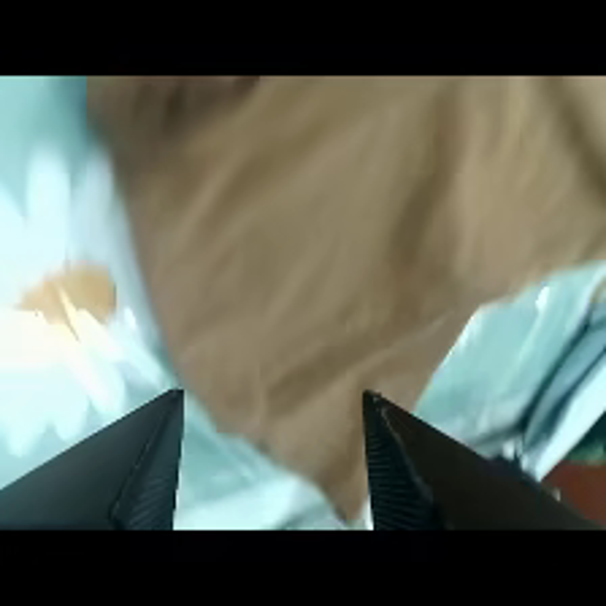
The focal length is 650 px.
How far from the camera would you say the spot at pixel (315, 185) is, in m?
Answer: The spot at pixel (315, 185) sits 0.285m from the camera.
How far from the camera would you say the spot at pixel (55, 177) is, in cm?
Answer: Along the camera's viewing axis, the spot at pixel (55, 177) is 19.8cm out.
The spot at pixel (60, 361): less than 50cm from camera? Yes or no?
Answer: yes
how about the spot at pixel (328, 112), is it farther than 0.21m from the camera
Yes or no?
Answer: yes
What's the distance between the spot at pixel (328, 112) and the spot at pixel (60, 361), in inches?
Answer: The spot at pixel (328, 112) and the spot at pixel (60, 361) are 5.7in apart.
